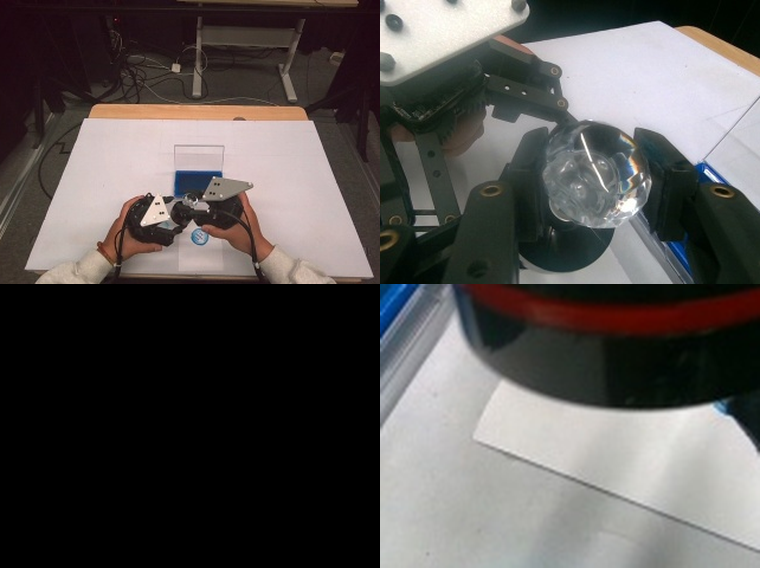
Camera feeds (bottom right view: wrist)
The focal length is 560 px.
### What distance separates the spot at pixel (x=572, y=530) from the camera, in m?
0.145 metres.

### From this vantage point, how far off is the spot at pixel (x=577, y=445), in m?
0.154 metres.

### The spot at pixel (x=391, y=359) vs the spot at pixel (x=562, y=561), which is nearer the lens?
The spot at pixel (x=562, y=561).

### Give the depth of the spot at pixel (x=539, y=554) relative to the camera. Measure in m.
0.143 metres.

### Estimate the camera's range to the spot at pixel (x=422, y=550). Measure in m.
0.145 metres.

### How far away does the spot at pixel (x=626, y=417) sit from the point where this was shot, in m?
0.157 metres.

